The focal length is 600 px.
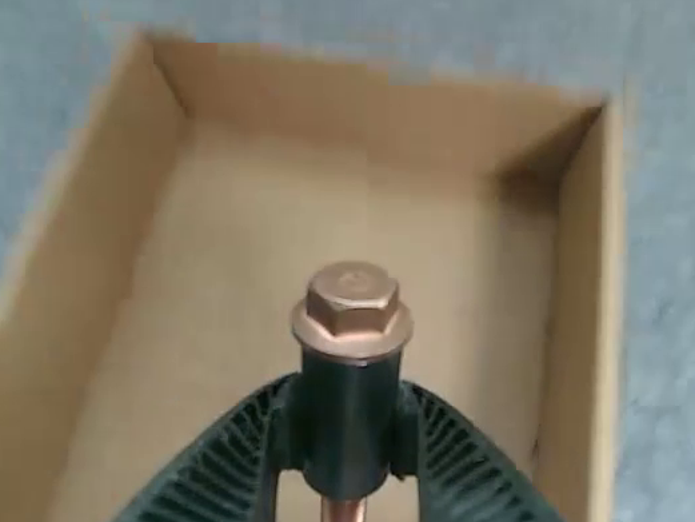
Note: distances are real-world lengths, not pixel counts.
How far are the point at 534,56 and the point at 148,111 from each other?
0.521 ft

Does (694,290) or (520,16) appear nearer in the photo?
(694,290)

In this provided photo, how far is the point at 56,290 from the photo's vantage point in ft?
0.58

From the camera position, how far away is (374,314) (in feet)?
0.31

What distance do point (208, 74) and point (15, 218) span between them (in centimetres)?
9.7

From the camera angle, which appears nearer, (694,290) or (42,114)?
(694,290)

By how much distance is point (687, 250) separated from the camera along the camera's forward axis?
215 millimetres

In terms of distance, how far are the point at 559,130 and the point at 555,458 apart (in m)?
0.10

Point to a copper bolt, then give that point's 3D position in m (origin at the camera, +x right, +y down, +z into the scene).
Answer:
[352,313], at (0.001, 0.008, 0.094)

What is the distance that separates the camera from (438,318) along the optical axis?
8.19 inches

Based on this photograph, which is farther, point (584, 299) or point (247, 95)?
point (247, 95)

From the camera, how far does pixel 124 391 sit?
7.96 inches

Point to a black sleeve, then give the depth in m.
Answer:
[340,425], 0.106 m

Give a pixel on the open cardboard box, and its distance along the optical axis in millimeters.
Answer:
(114, 318), 208 millimeters

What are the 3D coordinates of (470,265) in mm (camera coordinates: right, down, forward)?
(45, 1, 216)

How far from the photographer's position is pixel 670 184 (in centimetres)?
22.7

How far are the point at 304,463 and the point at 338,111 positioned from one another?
0.13 m

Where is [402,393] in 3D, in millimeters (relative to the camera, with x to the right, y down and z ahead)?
(11, 26, 117)

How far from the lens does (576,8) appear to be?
0.878 ft

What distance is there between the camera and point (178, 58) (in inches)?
8.15
